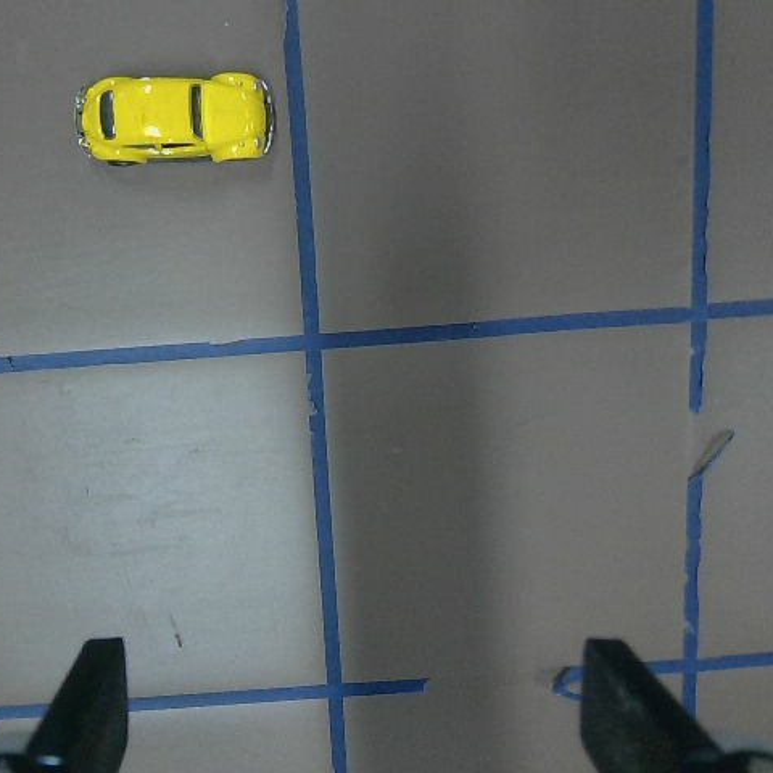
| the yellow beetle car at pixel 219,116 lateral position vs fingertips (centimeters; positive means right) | -5.5 |
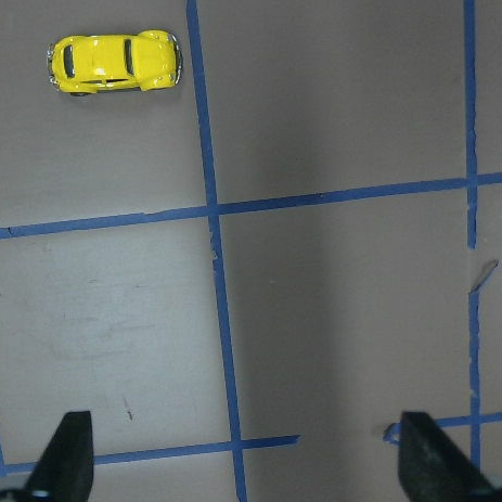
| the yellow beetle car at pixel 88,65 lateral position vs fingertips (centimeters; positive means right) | -11.0 |
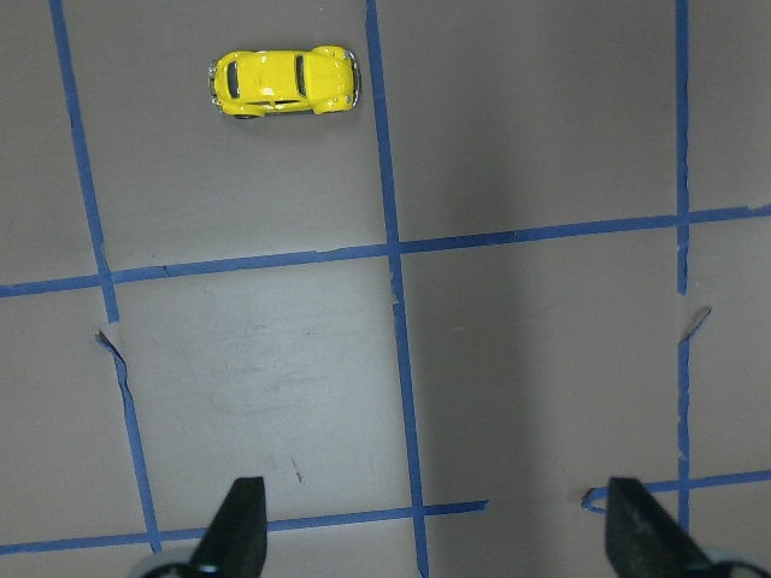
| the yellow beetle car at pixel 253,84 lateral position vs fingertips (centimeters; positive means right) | -11.4 |
